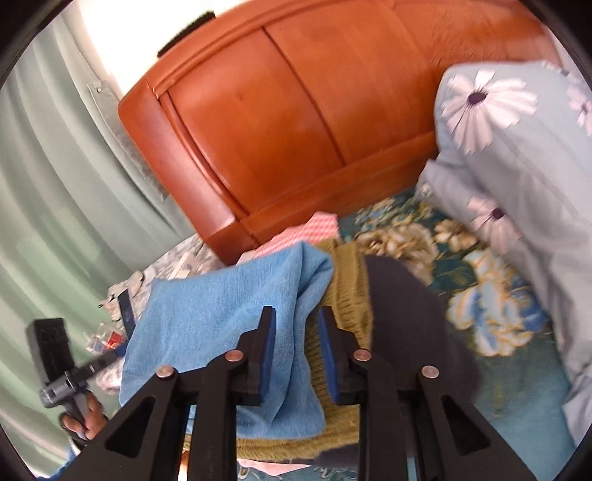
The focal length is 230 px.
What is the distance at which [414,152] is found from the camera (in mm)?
459

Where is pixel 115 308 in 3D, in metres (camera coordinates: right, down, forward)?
(-0.710, 0.214, 0.671)

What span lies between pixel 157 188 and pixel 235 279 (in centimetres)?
59.4

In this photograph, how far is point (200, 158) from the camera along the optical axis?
46.5cm

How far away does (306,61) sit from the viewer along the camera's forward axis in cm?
33.9

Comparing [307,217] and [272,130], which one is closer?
[272,130]

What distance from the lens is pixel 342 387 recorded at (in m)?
0.07

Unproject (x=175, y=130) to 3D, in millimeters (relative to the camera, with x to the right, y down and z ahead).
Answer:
(-276, -288, 417)

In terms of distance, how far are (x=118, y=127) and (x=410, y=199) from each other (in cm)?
83.7

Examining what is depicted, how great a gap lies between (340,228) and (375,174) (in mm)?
162

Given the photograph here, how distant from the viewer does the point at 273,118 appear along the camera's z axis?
41.6 centimetres

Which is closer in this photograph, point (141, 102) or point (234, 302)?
point (234, 302)

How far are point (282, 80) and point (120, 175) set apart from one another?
0.59 meters

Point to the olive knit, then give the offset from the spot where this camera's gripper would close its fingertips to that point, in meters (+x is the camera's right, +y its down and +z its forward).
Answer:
[348, 285], offset (0.040, -0.012, 0.044)

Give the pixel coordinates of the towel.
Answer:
(222, 322)

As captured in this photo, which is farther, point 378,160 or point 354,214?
point 354,214

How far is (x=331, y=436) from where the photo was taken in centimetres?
11.1

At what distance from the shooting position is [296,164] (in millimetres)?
489

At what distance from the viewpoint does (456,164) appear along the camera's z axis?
0.36 m
